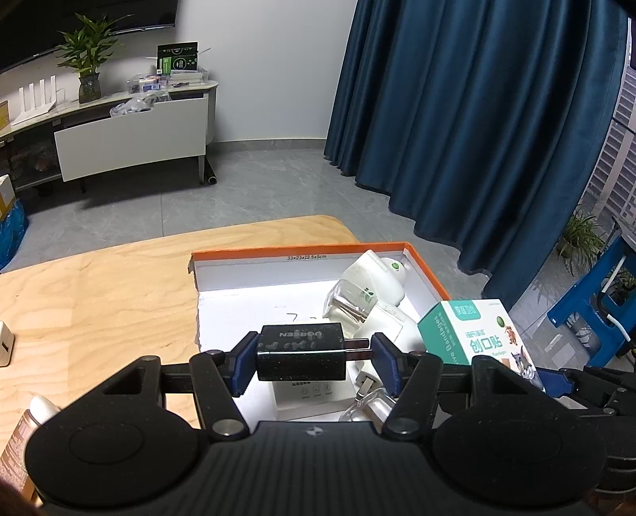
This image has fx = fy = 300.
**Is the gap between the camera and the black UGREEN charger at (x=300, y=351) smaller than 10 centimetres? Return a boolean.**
false

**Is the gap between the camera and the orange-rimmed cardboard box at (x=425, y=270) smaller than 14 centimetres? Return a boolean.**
false

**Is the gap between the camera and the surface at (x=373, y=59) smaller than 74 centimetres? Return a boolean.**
false

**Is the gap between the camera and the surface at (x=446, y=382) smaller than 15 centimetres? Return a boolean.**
true

